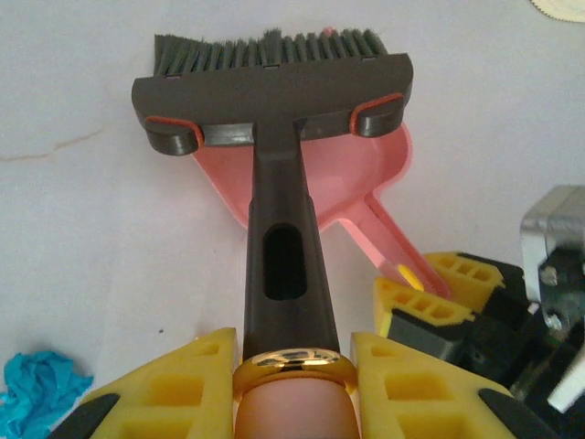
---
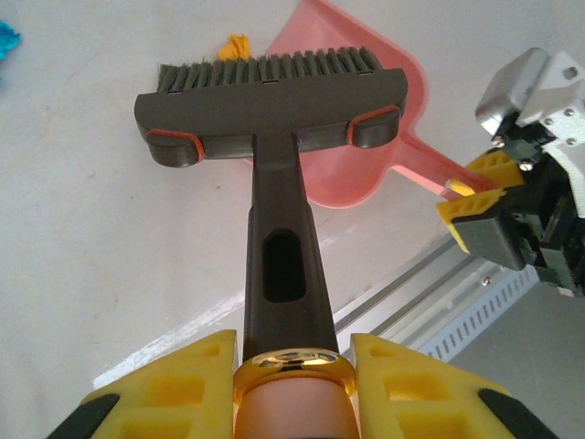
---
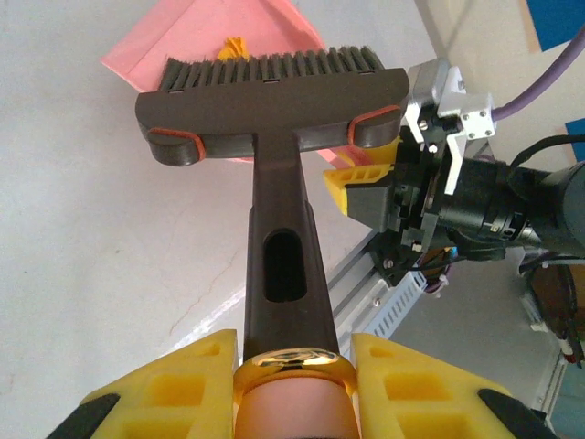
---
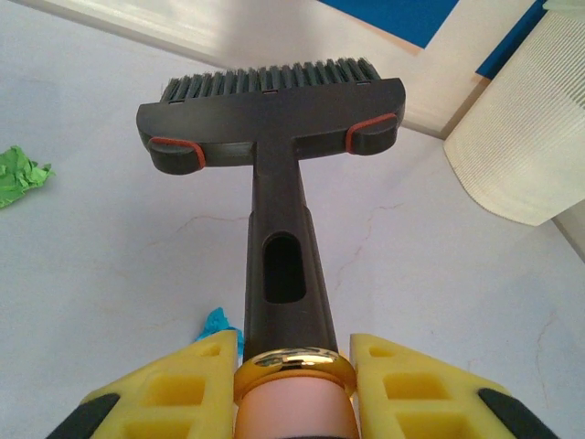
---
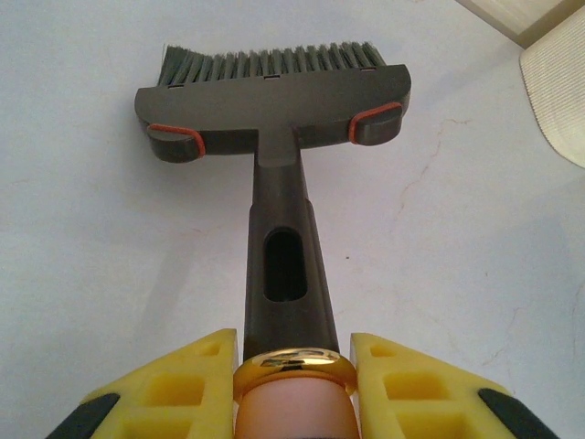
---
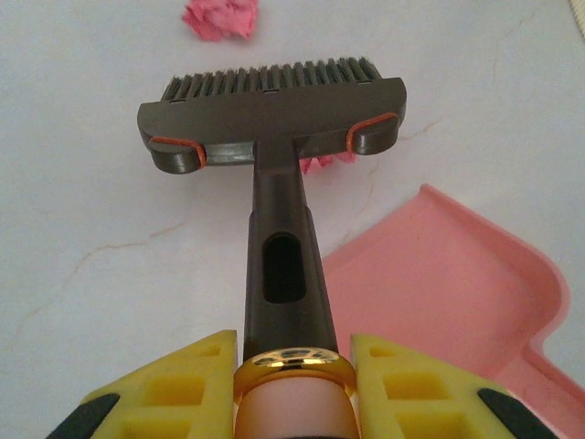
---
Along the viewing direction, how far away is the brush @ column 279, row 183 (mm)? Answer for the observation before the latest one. 130
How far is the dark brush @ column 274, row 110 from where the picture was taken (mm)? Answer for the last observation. 182
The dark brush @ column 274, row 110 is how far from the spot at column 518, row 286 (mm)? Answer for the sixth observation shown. 238
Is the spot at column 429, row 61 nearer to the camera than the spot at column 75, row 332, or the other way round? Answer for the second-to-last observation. spot at column 75, row 332
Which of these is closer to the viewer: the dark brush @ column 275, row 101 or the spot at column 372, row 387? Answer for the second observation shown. spot at column 372, row 387
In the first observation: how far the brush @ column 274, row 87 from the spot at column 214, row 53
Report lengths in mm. 51
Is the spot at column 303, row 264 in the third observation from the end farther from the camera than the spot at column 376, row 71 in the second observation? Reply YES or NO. NO
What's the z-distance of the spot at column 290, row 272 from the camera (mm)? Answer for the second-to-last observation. 103
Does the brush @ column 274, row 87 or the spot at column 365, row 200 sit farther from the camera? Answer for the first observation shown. spot at column 365, row 200
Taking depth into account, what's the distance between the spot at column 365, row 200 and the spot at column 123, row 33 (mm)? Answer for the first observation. 187
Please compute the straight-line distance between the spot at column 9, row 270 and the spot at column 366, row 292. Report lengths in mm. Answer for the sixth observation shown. 249
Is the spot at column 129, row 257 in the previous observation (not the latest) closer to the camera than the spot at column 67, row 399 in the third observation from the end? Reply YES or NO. YES
